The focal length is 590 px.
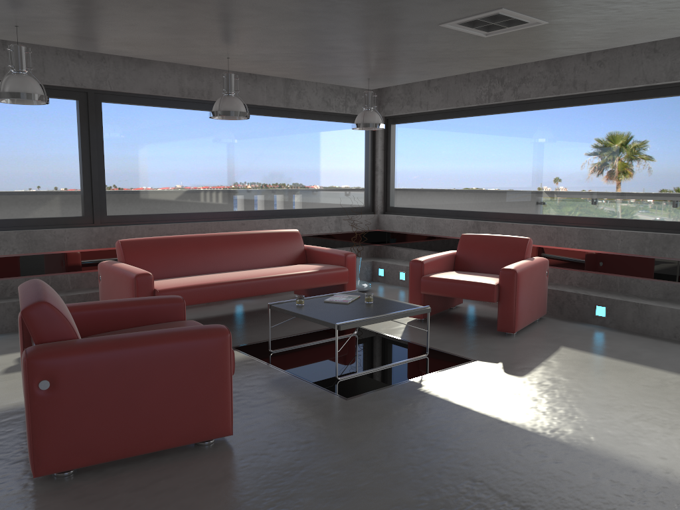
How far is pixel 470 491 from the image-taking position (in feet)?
9.32

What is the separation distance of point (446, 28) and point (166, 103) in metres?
3.78

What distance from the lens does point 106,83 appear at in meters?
6.42

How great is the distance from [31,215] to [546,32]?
529 centimetres

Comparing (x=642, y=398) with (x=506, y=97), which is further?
(x=506, y=97)

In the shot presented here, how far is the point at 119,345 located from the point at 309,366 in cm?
201

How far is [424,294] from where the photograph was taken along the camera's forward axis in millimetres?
6185

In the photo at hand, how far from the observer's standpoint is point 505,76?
7223 millimetres

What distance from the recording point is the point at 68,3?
389cm

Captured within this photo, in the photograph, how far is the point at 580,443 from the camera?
3.36 m

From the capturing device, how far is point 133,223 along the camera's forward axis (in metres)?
6.83

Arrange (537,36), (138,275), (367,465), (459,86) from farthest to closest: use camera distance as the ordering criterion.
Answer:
1. (459,86)
2. (138,275)
3. (537,36)
4. (367,465)

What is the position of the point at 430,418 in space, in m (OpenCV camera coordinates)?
(0.57, 1.03, 3.72)

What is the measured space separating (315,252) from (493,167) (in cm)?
261

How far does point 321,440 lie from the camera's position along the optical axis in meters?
3.39

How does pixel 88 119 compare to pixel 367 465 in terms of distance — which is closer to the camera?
pixel 367 465

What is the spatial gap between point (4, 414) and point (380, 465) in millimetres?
2439

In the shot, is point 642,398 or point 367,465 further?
point 642,398

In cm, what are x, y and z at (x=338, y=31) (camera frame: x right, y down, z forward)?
(-1, -174, 459)

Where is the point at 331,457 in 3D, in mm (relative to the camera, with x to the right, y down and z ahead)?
(-49, 1095, 3190)

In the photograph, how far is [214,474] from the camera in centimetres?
300

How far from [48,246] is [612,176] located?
20.1 feet

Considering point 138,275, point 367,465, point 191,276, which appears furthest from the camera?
point 191,276
